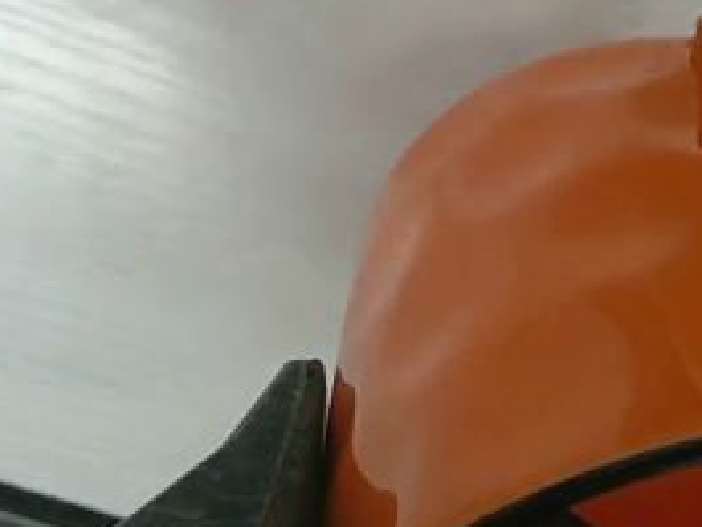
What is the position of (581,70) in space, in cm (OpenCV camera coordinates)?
(3.0, -2.5, 13.4)

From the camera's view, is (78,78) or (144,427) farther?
(144,427)

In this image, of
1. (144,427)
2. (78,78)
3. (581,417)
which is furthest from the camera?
(144,427)

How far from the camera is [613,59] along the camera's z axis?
5.24 inches

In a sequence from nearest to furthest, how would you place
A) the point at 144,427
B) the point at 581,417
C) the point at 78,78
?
the point at 581,417 → the point at 78,78 → the point at 144,427

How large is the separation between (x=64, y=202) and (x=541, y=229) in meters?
0.134

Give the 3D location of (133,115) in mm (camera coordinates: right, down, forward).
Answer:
(-42, -29, 205)

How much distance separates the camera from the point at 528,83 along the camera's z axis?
0.137 m

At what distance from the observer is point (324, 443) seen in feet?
0.388

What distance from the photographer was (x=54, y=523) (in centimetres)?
24.5

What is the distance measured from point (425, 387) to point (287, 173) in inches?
4.78

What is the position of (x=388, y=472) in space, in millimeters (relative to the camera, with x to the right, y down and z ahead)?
(3, 19, 93)

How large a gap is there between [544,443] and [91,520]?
0.620ft

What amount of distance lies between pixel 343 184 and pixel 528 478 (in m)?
0.142

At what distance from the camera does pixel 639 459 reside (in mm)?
72

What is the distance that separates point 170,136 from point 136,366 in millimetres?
53

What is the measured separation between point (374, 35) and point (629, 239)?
0.119 meters

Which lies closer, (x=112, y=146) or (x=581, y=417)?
(x=581, y=417)

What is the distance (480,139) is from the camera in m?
0.130

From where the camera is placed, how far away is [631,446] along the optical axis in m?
0.073

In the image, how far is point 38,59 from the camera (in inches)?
7.86

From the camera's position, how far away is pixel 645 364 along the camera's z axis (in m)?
0.079
